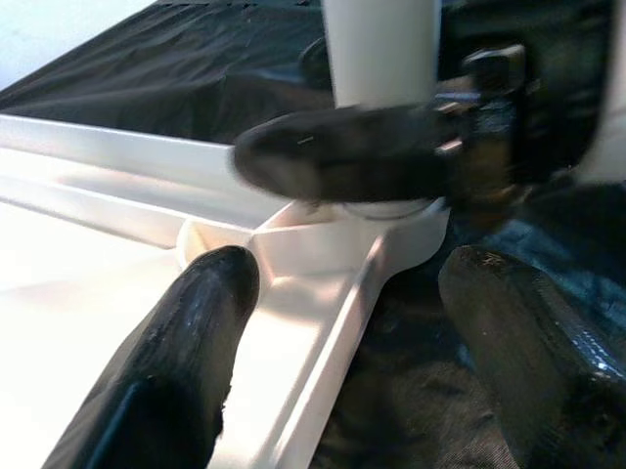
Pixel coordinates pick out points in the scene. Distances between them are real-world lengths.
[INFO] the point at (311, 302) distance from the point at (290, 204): 0.04 metres
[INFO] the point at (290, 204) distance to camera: 0.18 metres
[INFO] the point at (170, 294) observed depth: 0.07 metres
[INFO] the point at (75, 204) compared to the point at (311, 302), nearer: the point at (311, 302)
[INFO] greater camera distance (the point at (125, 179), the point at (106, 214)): the point at (125, 179)
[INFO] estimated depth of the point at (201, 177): 0.23 metres
